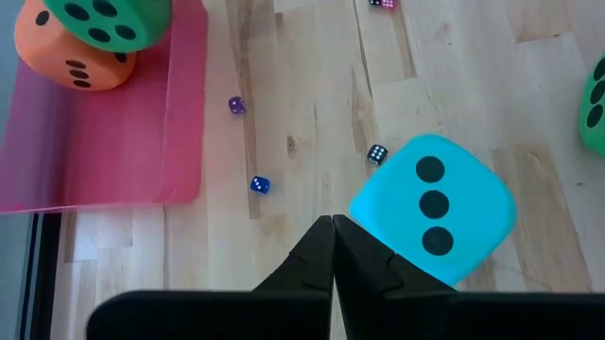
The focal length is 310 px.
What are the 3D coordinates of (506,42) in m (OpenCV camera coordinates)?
(0.179, -0.116, 0.270)

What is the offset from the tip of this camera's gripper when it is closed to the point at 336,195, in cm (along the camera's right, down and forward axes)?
(1.8, 0.1, 16.7)

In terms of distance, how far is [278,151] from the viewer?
299mm

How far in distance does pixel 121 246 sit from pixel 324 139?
23.8 centimetres

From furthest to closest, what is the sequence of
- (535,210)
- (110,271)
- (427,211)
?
1. (110,271)
2. (535,210)
3. (427,211)

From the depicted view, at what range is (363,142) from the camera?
0.922 ft

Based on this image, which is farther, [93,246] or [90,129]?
[90,129]

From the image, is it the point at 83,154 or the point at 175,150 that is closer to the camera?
the point at 175,150

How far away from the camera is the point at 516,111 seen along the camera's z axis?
0.256m

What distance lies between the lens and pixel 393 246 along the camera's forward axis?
18.1 cm

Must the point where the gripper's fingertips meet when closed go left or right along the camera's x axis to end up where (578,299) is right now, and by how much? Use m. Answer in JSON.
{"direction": "right", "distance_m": 0.022}

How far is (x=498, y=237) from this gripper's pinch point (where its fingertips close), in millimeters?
119

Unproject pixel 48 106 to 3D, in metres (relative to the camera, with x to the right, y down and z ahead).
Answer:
(-0.298, -0.077, 0.352)

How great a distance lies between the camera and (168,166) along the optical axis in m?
0.266

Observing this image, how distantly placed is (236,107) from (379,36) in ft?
0.518

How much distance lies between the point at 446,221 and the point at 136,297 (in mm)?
176

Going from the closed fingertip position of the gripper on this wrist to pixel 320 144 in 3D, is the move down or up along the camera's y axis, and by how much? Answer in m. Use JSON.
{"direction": "up", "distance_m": 0.045}

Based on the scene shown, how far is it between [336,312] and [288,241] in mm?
72

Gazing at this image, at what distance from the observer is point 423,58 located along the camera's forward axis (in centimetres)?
28.5

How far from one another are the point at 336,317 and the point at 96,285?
9.79 inches

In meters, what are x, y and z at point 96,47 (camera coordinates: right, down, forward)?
(-0.204, -0.123, 0.297)

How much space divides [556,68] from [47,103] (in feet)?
1.704

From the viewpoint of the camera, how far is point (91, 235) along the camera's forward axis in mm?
329

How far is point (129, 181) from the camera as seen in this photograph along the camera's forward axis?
332mm

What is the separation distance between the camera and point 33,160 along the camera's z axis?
1.082 feet

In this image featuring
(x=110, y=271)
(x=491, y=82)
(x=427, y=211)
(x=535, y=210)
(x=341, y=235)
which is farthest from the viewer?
(x=110, y=271)

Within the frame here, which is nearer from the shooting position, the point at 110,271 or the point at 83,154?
the point at 110,271
